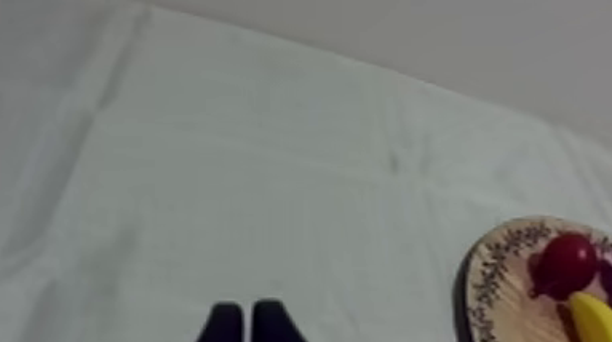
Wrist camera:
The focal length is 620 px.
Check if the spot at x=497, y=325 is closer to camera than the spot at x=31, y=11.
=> Yes
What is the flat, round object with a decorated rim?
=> A plate
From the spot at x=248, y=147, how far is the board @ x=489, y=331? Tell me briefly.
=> About 238 millimetres, straight-line.
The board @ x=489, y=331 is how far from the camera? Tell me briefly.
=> Close to 411 millimetres.
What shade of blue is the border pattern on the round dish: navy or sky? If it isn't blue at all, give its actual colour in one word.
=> Brown
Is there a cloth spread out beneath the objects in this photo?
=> Yes, there is.
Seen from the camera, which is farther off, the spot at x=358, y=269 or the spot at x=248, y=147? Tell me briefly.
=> The spot at x=248, y=147 is the more distant one.
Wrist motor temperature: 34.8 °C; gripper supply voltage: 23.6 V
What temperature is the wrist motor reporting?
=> The wrist motor is reporting 34.8 °C.
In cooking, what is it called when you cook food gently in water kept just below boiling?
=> Simmering
